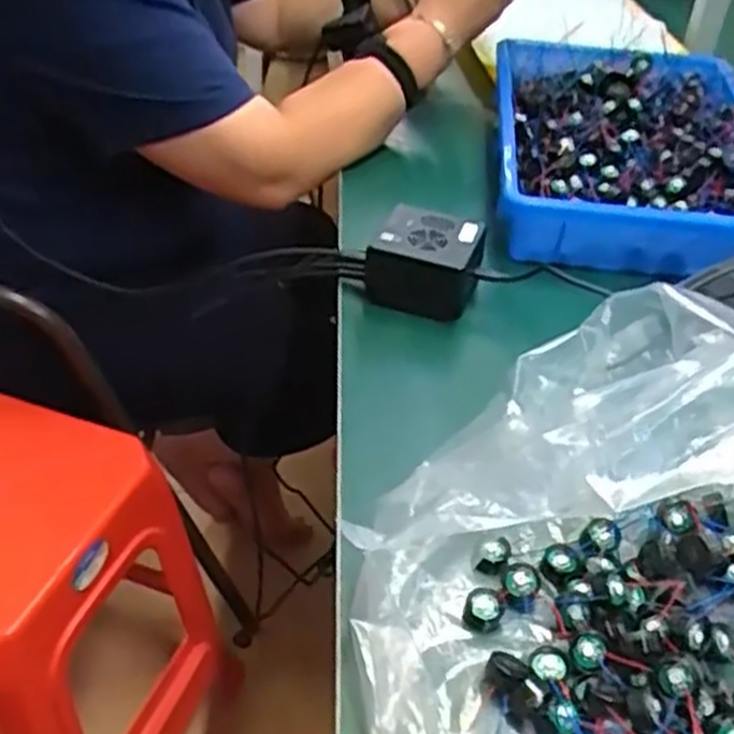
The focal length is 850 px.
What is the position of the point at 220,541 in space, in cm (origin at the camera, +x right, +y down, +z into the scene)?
(-27.0, 32.2, 155.5)

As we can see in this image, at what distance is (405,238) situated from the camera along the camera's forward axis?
0.67 metres

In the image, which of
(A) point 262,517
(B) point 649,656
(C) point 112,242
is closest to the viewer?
(B) point 649,656

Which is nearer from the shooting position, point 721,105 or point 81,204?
point 721,105

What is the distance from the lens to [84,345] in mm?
988

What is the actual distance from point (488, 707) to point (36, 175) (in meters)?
0.77

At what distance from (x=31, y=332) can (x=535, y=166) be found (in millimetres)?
583

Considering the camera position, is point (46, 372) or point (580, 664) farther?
point (46, 372)

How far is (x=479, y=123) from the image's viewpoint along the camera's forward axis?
3.226ft

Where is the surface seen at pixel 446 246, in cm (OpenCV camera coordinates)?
(6.1, -9.1, 66.4)

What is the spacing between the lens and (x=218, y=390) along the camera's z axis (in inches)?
41.21

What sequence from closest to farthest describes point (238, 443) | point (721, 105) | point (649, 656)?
point (649, 656)
point (721, 105)
point (238, 443)

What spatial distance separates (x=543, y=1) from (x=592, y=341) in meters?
0.80

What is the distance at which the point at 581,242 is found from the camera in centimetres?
71.8

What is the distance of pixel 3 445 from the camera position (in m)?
0.94

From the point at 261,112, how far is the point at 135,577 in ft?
2.25

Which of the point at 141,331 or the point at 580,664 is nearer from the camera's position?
the point at 580,664

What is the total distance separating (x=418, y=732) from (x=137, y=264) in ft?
2.66

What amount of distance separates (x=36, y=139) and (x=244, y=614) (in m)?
0.72

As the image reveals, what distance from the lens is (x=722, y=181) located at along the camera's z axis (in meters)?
0.79

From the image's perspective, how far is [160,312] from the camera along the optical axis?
85.9 cm

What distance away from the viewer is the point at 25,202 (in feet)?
3.24

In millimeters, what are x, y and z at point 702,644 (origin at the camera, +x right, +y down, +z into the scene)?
(167, 138, 414)
